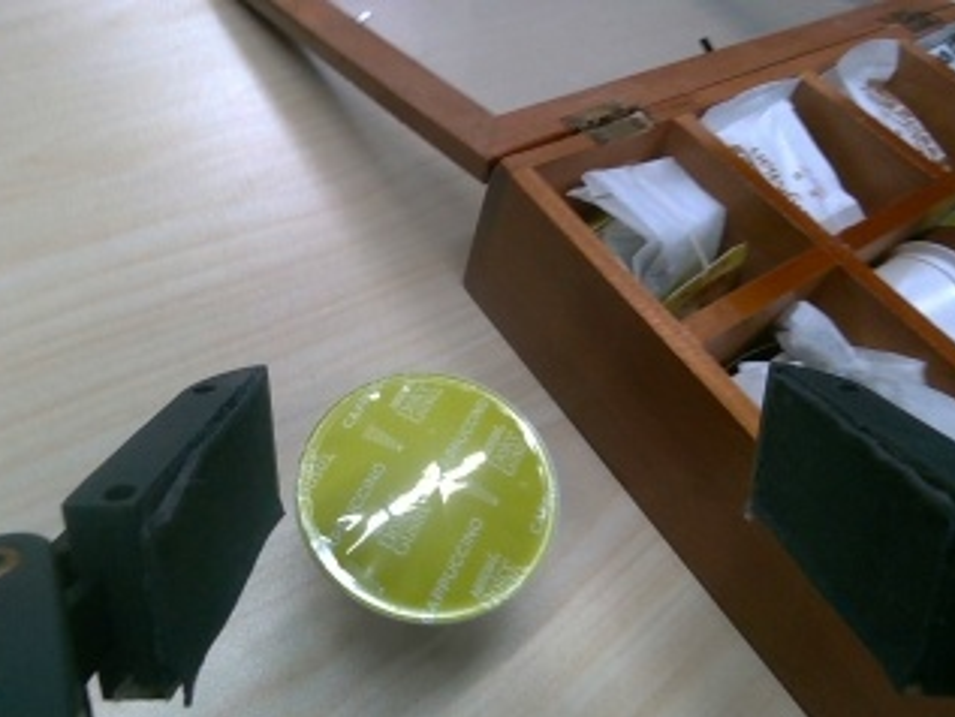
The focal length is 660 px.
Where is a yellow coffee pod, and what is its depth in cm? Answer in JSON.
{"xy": [426, 489], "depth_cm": 13.2}
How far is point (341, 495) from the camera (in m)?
0.129
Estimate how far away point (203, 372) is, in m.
0.177
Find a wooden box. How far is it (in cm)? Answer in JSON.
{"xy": [631, 363], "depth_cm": 15.6}
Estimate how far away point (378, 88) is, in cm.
20.1
